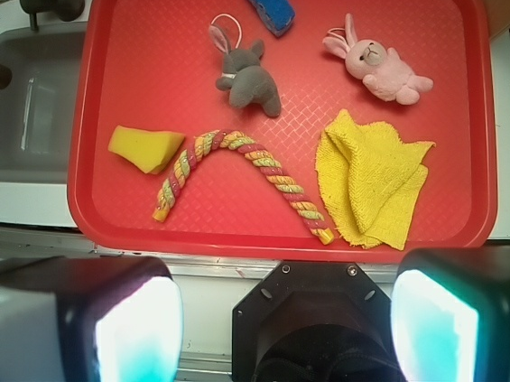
Query: how far the gray animal near (245,80) from the red tray near (134,57)
(Unit: metres) Digits only.
Result: 0.139
Query: how far the yellow cloth near (372,178) from the pale pink plush bunny near (378,66)
(Unit: metres) Digits only.
Result: 0.101
Query: What's the grasp width for the yellow sponge near (144,146)? (Unit: metres) Digits only.
Result: 0.038
Query: Which is closer to where the photo was taken from, the gray animal near (245,80) or the red tray near (134,57)?
Result: gray animal
Query: The yellow sponge near (144,146) — how long is it? (Unit: metres) Digits only.
Result: 0.060
